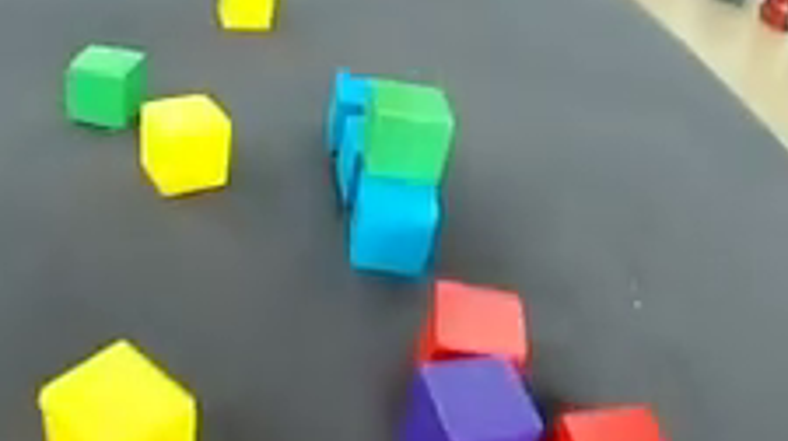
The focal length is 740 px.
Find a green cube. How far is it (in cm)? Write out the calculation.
Pixel: (411, 117)
Edges: (365, 126), (448, 138)
Apparent size = √((448 - 365)² + (138 - 126)²) = 84 px
True size ≈ 3.2 cm
Distance = focal length × true size / apparent size = 740 × 3.2 / 84 = 28.2 cm
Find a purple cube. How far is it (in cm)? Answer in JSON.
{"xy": [471, 425], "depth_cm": 19.8}
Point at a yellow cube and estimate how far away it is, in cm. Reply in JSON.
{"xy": [113, 414], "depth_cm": 17.8}
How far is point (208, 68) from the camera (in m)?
0.42
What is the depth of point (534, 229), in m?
0.34
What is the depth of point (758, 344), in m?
0.29
